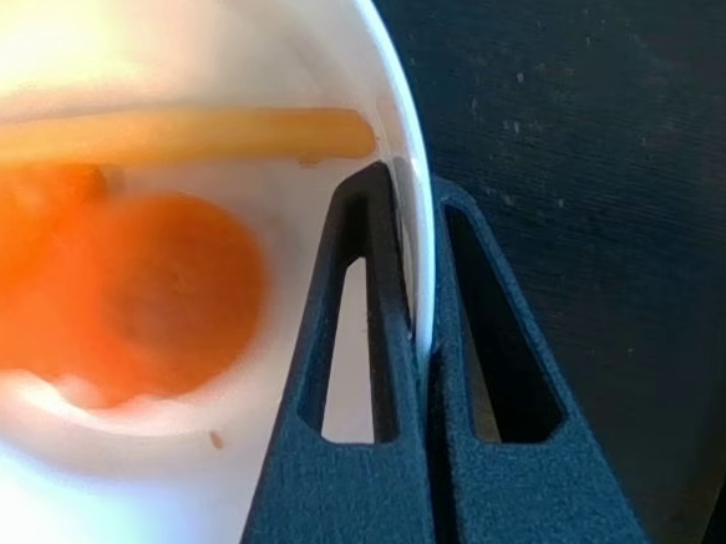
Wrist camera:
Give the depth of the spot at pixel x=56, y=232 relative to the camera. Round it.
Somewhere near 0.14 meters.
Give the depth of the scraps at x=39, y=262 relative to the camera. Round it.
Somewhere near 0.14 meters.
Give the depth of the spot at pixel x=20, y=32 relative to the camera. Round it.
Somewhere near 0.14 meters.
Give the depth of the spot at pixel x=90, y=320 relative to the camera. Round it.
Somewhere near 0.14 meters.
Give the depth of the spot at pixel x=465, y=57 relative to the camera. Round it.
Somewhere near 0.13 meters.
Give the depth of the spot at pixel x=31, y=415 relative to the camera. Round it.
Somewhere near 0.16 meters.
